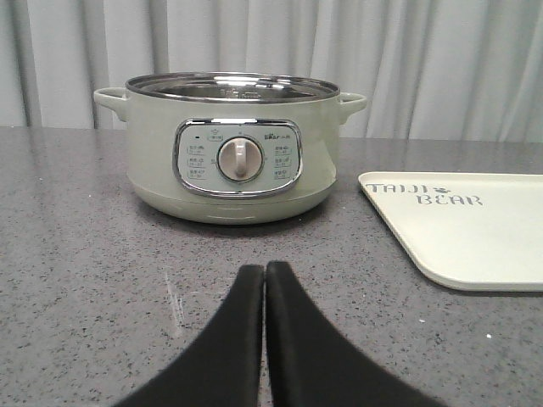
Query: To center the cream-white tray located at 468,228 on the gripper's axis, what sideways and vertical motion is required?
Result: The alignment correction needed for the cream-white tray located at 468,228 in the gripper's frame is 22.0 centimetres to the right and 13.1 centimetres down.
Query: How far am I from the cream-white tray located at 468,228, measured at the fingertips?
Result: The fingertips are 38.3 centimetres from the cream-white tray located at 468,228.
